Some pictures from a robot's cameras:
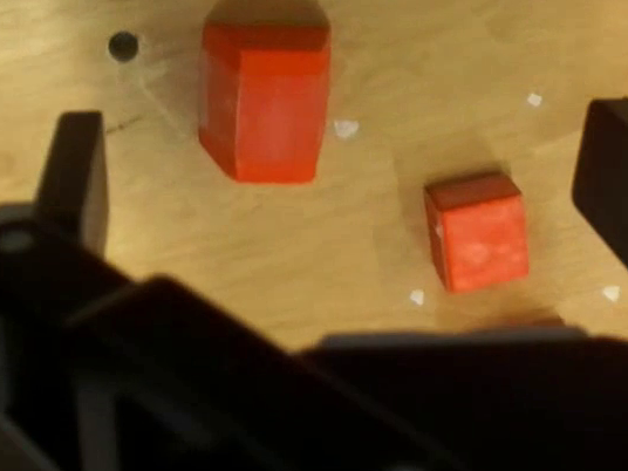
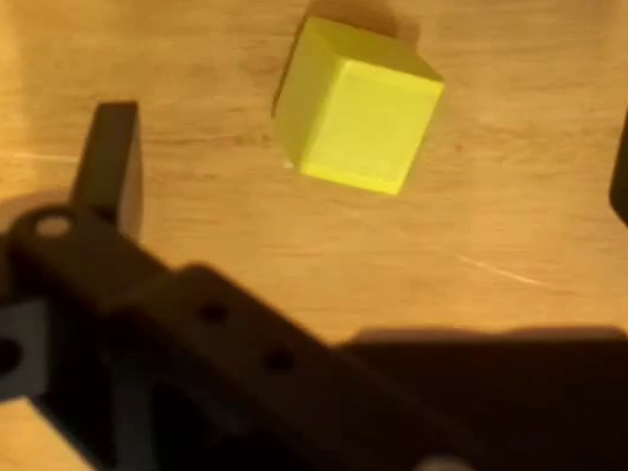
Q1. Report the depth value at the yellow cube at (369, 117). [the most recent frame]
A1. Relative to the camera, the yellow cube at (369, 117) sits at a depth of 0.215 metres.

